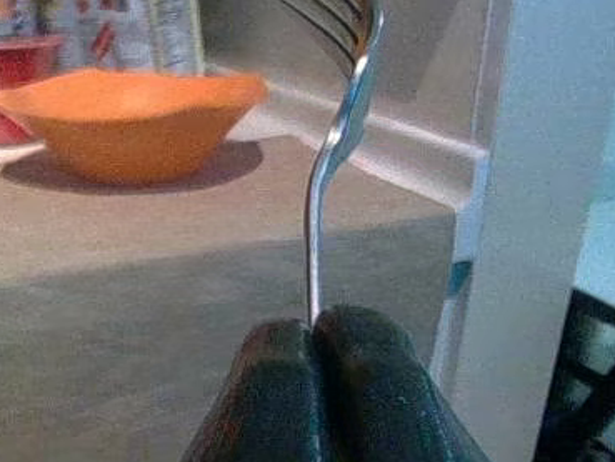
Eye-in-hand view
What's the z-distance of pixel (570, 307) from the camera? 52.6 centimetres.
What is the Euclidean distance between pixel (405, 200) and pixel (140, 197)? 17.4 centimetres.
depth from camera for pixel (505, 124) 41.7 centimetres.
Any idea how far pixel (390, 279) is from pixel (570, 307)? 18.7 centimetres.
